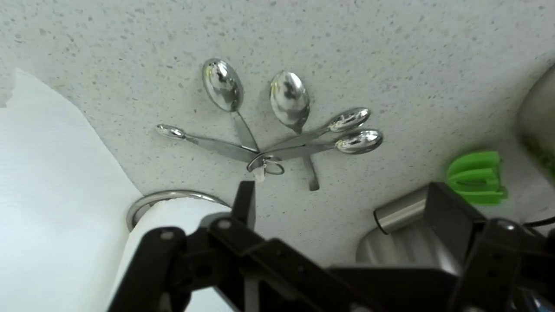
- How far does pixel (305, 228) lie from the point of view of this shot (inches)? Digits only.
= 17.1
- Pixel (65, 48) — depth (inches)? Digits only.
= 9.4
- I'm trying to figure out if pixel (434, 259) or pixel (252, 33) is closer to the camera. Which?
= pixel (252, 33)
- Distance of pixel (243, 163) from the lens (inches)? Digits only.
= 13.2
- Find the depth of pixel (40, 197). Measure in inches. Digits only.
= 14.0
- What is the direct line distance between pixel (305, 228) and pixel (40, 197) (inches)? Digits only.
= 12.4
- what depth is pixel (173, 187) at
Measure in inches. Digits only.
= 14.1
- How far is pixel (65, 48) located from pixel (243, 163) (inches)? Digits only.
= 7.1
